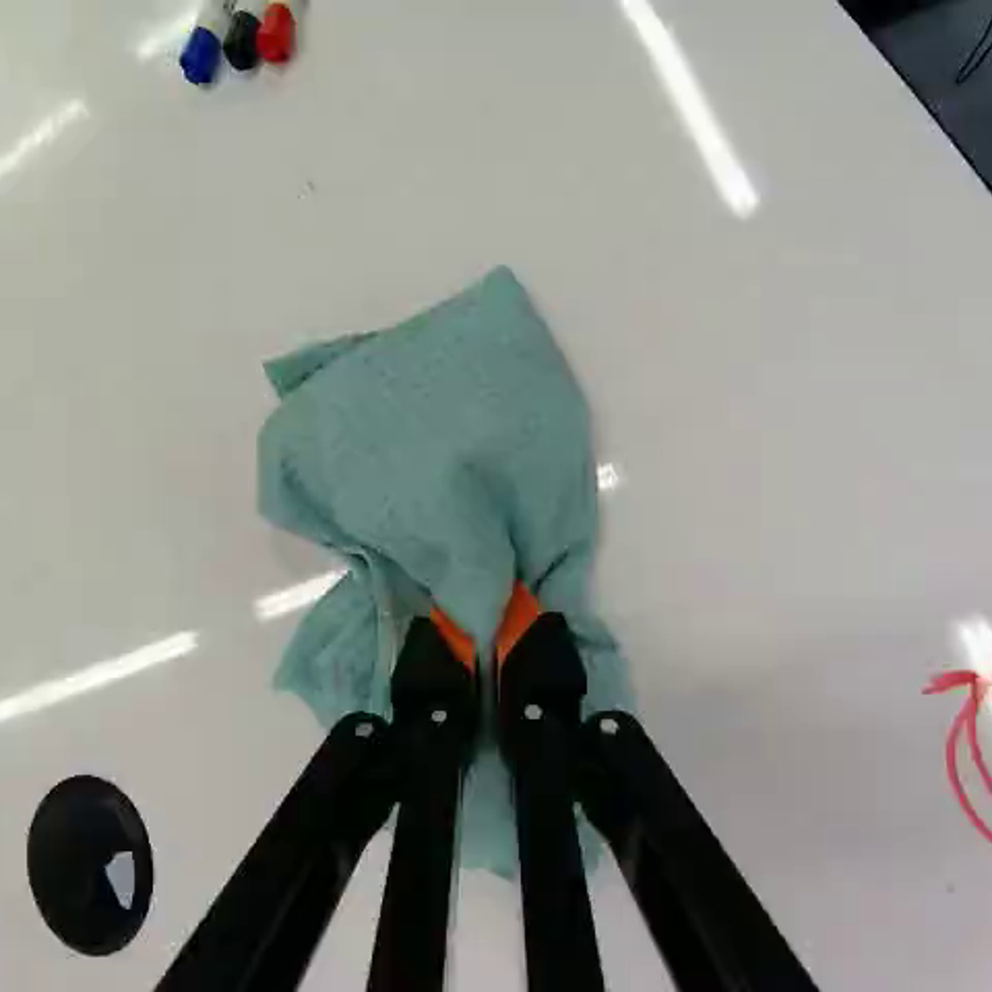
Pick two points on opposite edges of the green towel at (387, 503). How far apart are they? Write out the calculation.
Real size ≈ 14.3 cm
Opposite edges: (264, 515), (594, 485)
Size in pixels = √((594 − 264)² + (515 − 485)²) = 331 px
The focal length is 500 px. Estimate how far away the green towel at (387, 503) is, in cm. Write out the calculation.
Distance = focal length × real size ÷ size in pixels = 500 × 14.3 ÷ 331 = 21.6 cm
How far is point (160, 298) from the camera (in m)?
0.291
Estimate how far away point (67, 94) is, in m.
0.339
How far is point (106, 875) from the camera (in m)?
0.251
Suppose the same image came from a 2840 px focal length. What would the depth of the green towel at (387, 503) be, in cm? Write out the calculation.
Distance = focal length × real size ÷ size in pixels = 2840 × 14.3 ÷ 331 = 122.7 cm
